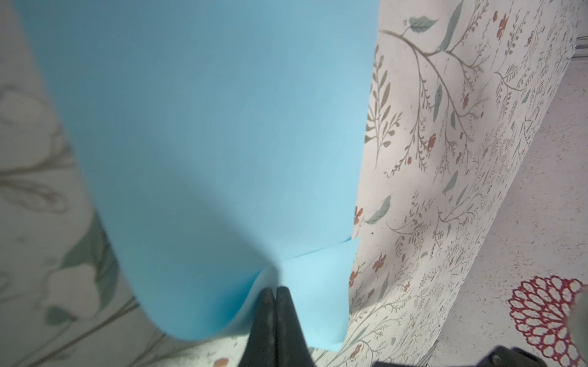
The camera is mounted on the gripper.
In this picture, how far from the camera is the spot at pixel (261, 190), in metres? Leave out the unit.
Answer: 0.077
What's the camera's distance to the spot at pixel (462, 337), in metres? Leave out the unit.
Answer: 0.540
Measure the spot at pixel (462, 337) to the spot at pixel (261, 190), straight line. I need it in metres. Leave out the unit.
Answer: 0.778
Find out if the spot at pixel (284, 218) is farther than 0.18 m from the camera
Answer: No.
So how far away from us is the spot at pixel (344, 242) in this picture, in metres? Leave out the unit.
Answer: 0.122
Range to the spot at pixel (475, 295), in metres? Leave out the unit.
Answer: 0.532
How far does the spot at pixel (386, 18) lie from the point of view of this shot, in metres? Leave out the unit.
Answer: 0.088
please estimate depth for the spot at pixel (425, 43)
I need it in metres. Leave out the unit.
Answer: 0.110
